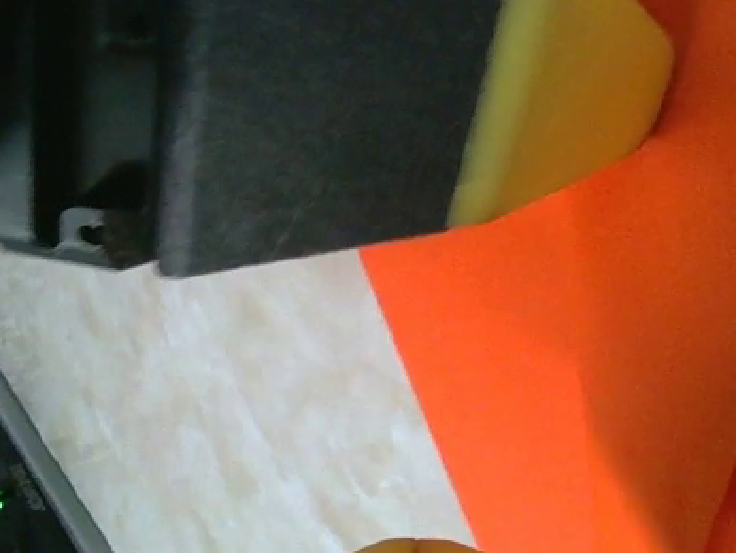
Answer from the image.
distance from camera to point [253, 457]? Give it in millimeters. about 213 mm
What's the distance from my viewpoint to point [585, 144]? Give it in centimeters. about 9.3 cm
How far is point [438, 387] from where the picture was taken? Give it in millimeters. about 149 mm
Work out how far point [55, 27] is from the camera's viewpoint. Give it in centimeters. about 8.3 cm
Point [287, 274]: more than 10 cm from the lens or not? yes
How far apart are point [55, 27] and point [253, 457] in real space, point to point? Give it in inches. about 6.0 in
